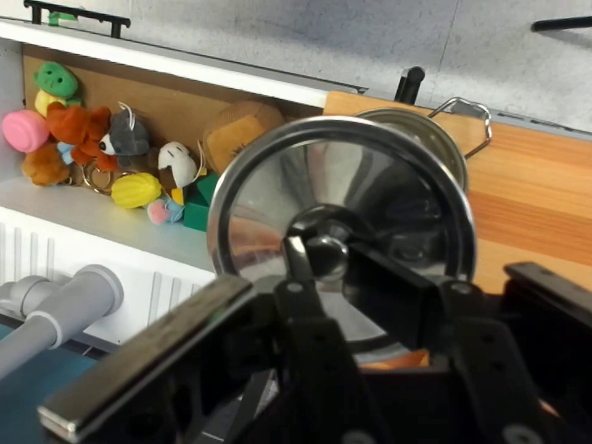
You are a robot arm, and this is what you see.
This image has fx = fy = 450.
Estimate how far from the lens the round shiny lid at [260, 216] is.
Approx. 18.4 centimeters.
Where along the depth axis is point [364, 303], counting from the camera?
Approx. 15.9 centimeters.
Is it the case that point [301, 99] lies farther from the camera than point [178, 378]? (yes/no)
Yes.
Looking at this photo, what's the depth of point [422, 164]?
Approx. 17.0 centimeters.
